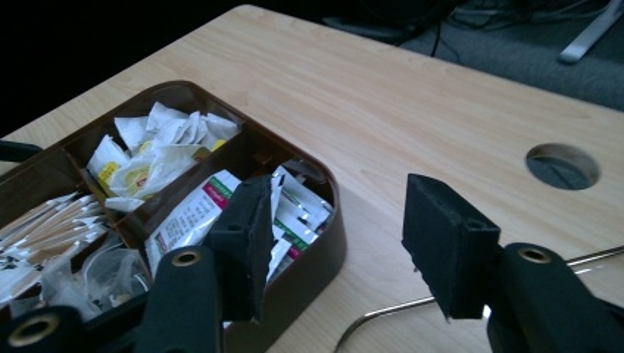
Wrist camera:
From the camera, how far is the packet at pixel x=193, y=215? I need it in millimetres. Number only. 220
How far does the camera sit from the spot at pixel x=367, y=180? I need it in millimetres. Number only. 280
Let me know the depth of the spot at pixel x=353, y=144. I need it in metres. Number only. 0.309
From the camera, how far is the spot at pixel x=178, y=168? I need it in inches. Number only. 9.9
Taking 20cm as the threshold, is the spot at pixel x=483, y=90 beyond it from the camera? Yes.
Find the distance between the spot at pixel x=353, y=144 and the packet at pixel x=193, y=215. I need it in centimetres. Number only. 16.2
